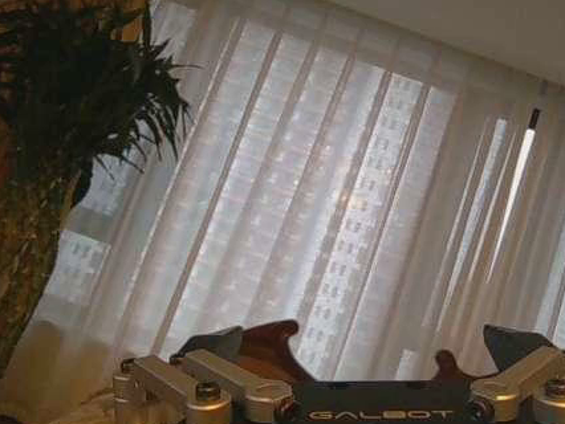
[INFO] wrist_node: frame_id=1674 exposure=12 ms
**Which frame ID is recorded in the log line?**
The frame ID is 1674.

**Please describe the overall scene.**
The camera looks at a tilted angle towards a window with sheer, pale curtains, through which tall buildings with many windows are visible. A plant with spiky green leaves stands on the left. Silver and black parts of a gripper appear at the bottom, with curved brown shapes behind them.

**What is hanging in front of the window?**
Sheer white curtains are hanging in front of the window.

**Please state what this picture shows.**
The picture shows a tilted indoor view of a window covered by sheer white curtains, with a leafy plant on the left and a robotic gripper along the bottom edge.

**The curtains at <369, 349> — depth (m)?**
approximately 2.35 m

